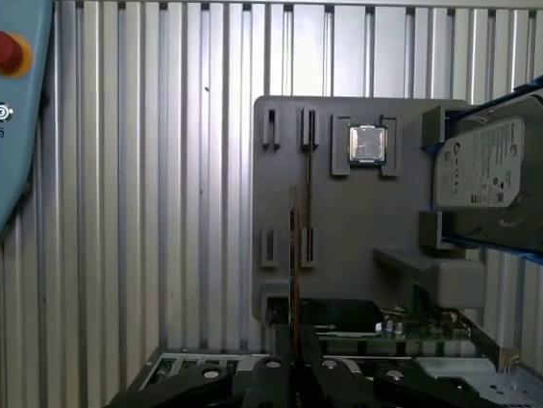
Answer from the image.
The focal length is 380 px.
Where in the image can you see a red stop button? x=1, y=48
